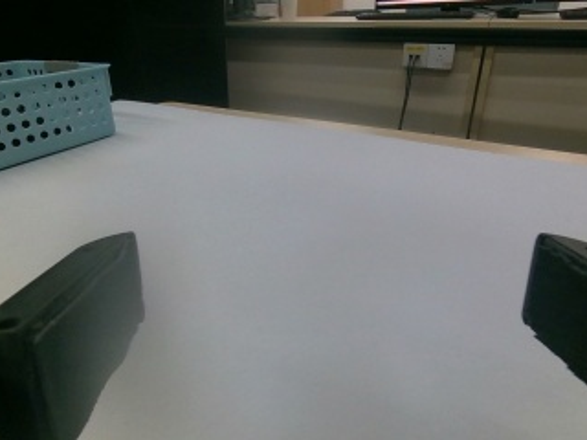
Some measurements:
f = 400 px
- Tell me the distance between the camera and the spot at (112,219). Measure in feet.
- 1.0 feet
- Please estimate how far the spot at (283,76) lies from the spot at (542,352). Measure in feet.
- 5.3 feet
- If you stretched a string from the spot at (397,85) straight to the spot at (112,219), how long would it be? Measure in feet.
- 4.5 feet
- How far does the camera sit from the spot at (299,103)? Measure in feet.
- 5.5 feet
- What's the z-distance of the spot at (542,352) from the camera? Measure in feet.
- 0.6 feet
